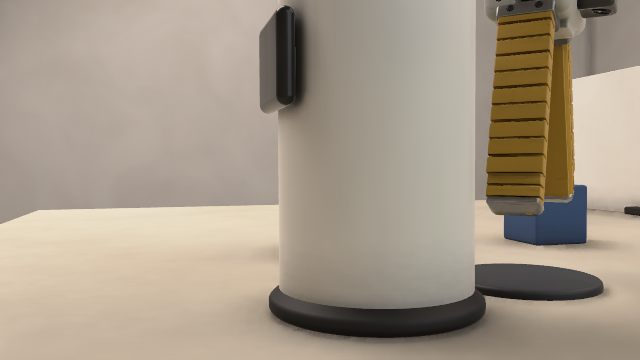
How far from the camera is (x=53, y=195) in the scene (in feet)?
7.323

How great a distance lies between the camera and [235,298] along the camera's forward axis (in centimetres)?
36.2

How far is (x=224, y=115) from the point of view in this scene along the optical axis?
239.0 centimetres

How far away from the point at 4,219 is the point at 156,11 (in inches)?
38.46

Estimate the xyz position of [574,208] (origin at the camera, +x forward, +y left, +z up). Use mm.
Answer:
(593, -257, -29)

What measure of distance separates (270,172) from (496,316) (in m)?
2.151

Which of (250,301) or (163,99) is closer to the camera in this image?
(250,301)

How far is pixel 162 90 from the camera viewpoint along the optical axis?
7.627ft

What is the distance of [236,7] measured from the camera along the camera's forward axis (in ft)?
7.844

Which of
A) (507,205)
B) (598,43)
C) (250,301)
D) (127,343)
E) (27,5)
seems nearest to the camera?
(127,343)

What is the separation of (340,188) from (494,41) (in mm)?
2619

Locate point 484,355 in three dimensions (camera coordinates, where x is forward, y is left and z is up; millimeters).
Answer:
(253, -71, -76)

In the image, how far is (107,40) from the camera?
7.438ft

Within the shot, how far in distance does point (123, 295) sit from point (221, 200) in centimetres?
204.3

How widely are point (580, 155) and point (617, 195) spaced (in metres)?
0.110

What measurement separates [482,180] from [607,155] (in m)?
1.747

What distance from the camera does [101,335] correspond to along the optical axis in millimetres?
285

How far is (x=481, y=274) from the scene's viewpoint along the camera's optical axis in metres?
0.405

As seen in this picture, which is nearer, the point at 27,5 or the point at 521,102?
the point at 521,102

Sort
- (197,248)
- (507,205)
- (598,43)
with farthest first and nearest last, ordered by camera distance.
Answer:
(598,43) > (197,248) > (507,205)

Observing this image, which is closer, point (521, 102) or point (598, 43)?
point (521, 102)

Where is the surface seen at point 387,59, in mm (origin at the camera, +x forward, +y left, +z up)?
(278, -32, 57)

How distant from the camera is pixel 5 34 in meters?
2.175
